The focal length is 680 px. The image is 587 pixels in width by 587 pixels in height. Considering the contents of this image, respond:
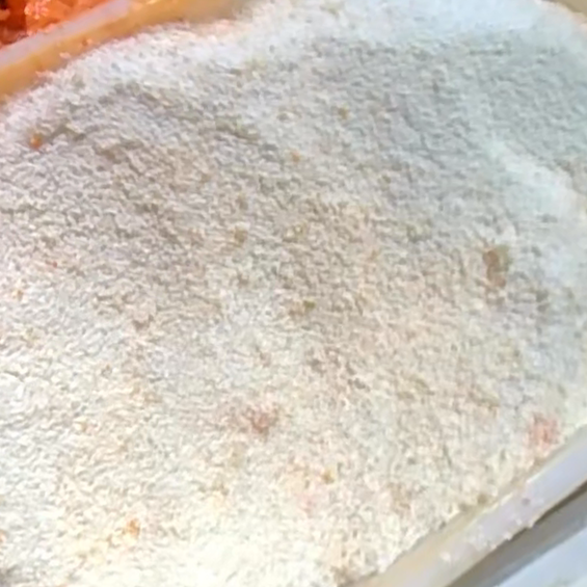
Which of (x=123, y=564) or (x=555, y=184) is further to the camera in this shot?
(x=555, y=184)

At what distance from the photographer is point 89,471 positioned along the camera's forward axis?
0.444 m

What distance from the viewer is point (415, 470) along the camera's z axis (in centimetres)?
45.5

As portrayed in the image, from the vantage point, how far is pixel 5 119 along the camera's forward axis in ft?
1.440

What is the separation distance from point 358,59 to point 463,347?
207 mm

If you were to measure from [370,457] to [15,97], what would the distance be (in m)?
0.341

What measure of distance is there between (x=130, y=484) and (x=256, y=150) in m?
0.240

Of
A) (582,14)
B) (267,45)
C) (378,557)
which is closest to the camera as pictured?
(378,557)

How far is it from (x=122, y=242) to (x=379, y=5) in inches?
10.10

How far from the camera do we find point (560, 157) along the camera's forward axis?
0.485 metres

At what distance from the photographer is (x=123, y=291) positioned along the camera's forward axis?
18.60 inches

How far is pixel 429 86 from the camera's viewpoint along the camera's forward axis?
1.575ft

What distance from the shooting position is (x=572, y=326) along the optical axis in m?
0.456

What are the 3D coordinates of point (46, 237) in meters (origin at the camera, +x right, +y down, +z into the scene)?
(-0.169, -0.037, 0.447)

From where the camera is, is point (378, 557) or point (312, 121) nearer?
point (378, 557)

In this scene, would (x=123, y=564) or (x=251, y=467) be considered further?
(x=251, y=467)

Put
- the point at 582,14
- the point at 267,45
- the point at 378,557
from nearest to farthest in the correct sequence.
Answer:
the point at 378,557, the point at 267,45, the point at 582,14

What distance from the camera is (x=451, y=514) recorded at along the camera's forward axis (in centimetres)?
42.7

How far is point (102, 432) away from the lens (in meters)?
0.454

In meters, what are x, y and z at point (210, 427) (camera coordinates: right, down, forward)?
(-0.058, 0.088, 0.471)

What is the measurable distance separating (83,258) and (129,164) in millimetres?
72

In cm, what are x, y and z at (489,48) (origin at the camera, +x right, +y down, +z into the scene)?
(13.3, -17.0, 48.3)

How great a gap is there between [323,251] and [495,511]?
186mm
